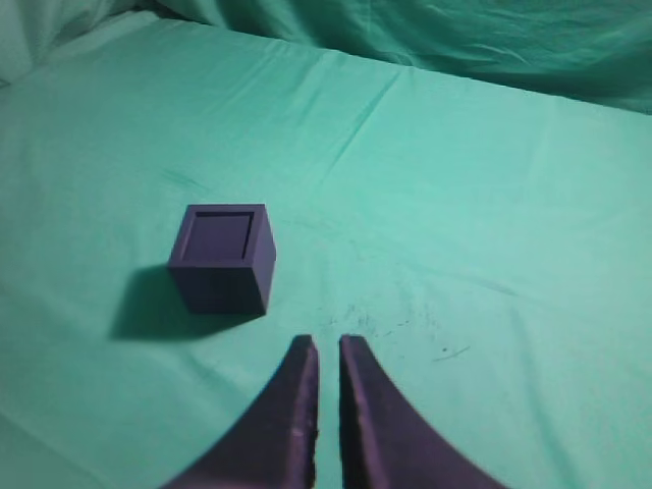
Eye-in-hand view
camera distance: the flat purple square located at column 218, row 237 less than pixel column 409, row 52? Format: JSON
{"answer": true}
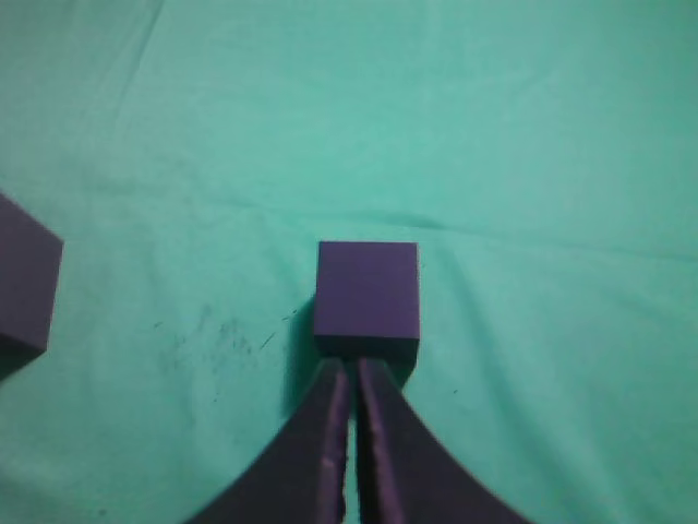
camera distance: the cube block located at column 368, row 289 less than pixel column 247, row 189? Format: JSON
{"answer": true}
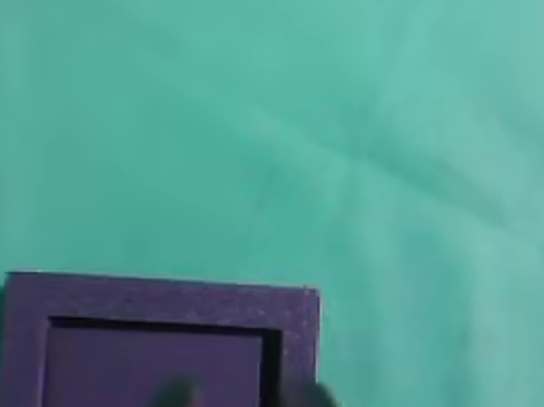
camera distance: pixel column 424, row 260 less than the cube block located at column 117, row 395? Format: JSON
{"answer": false}
